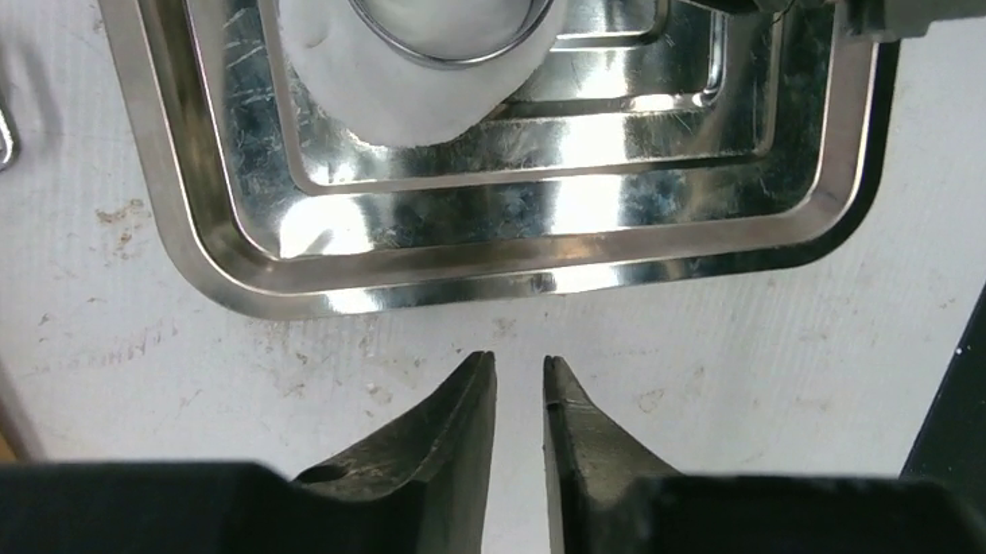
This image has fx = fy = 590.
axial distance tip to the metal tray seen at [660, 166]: 92 millimetres.
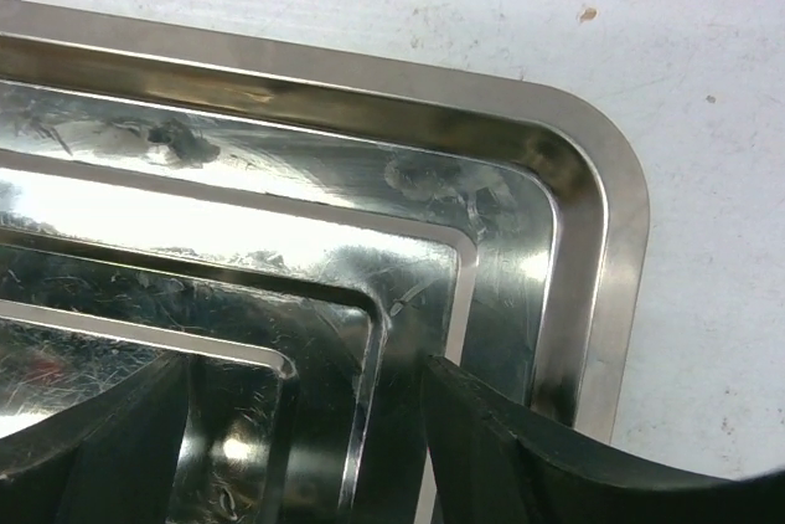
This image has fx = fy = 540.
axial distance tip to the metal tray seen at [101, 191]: 37 millimetres.
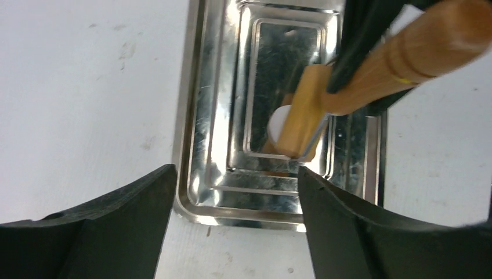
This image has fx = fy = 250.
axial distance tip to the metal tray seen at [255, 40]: 225 millimetres.
